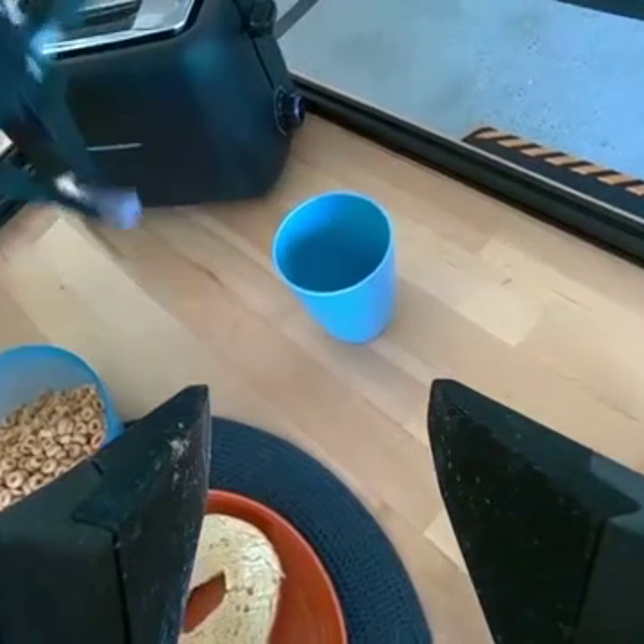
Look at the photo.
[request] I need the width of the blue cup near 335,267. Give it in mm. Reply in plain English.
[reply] Looks like 78 millimeters.
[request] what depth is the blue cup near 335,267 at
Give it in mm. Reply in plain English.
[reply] The blue cup near 335,267 sits about 435 millimeters away.
